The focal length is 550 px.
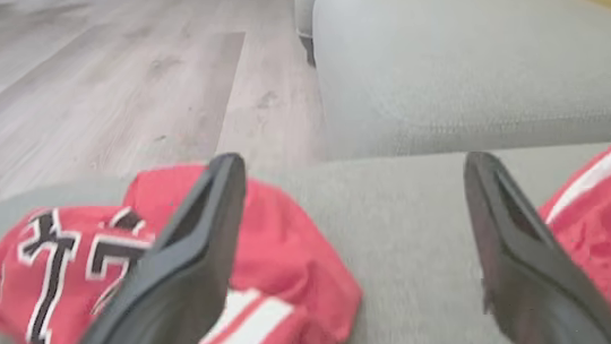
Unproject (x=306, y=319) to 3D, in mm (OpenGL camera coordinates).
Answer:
(1, -55, -209)

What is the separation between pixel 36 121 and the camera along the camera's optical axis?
158.1cm

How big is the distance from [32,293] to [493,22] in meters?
0.78

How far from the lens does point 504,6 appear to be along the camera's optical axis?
0.95 meters

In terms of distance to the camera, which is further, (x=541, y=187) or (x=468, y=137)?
(x=468, y=137)

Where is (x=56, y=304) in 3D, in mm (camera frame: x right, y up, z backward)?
(-106, -56, -248)

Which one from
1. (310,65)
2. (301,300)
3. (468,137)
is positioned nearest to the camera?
(301,300)

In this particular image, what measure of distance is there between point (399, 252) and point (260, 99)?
1.34 meters

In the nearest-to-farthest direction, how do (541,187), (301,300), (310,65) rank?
(301,300) → (541,187) → (310,65)

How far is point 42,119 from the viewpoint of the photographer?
5.229ft

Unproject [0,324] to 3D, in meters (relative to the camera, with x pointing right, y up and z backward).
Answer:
(-0.136, -0.068, -0.261)

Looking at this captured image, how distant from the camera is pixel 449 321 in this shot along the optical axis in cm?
26.9

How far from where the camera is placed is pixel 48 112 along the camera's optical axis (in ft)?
5.38

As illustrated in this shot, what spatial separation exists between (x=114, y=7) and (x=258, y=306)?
3089mm

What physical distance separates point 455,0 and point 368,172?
718 mm

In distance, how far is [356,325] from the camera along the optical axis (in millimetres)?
273

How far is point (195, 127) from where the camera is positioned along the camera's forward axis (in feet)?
4.82

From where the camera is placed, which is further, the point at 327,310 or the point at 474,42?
the point at 474,42

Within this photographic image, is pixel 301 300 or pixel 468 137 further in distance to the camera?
pixel 468 137

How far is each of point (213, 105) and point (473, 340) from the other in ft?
4.62

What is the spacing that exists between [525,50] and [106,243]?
625mm

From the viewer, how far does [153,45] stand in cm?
221.9

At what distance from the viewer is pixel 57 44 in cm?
232.2
